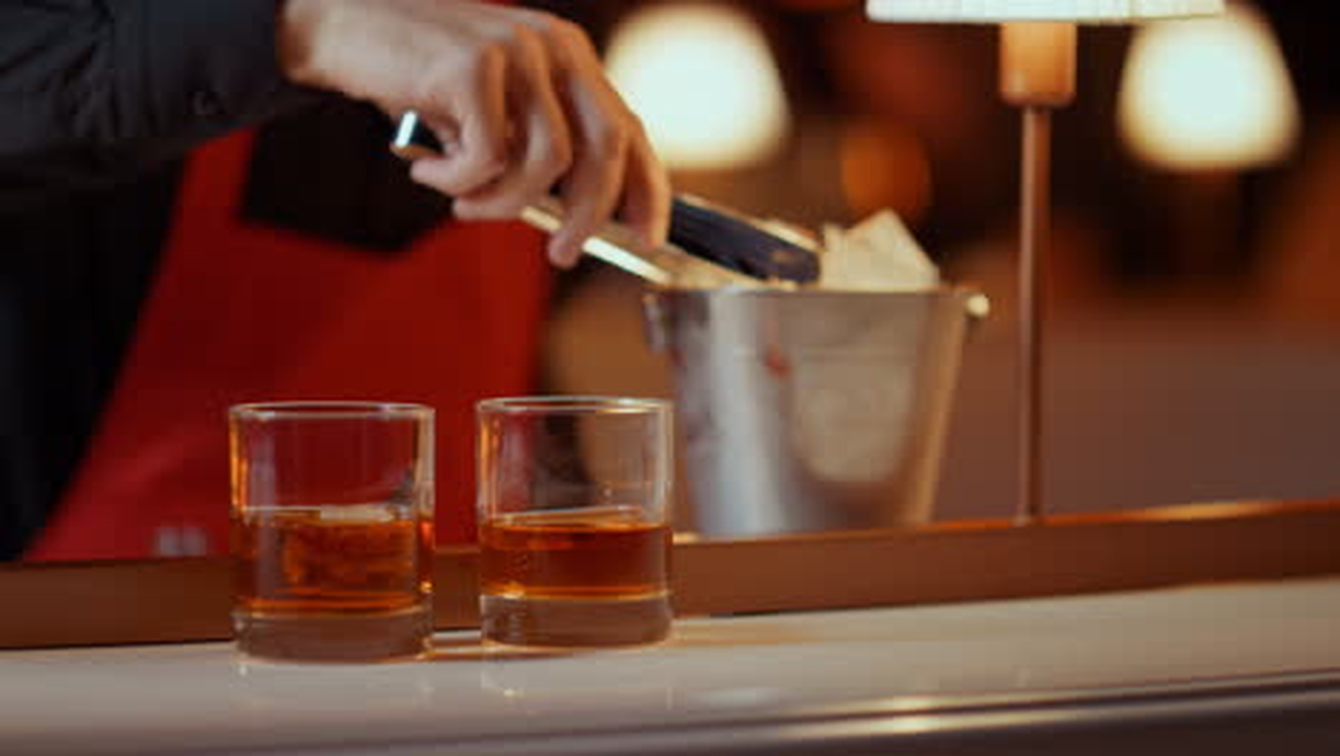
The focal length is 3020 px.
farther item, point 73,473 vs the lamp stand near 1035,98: point 73,473
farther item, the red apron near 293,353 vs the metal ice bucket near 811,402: red apron
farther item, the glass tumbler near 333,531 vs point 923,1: point 923,1
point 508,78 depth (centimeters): 130
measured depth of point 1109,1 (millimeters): 1348
